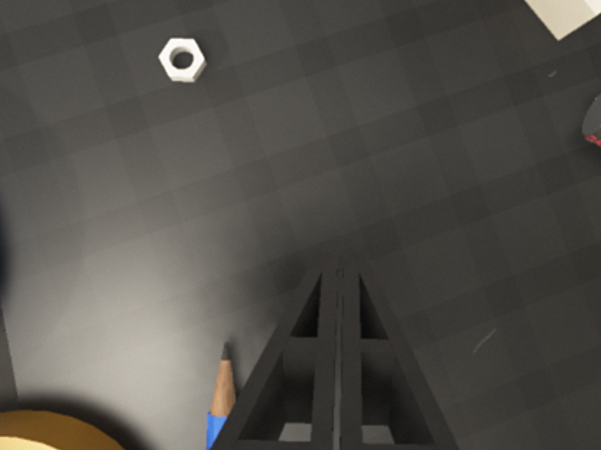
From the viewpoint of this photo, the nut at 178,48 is 20.3 cm away.
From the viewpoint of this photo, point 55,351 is 20.7 cm away.
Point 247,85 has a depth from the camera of 20.9 cm.
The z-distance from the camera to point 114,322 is 20.8 cm.
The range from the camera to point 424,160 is 21.1 cm.
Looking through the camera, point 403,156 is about 21.1 cm away.
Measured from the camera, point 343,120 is 21.0 cm away.
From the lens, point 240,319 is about 21.0 cm away.
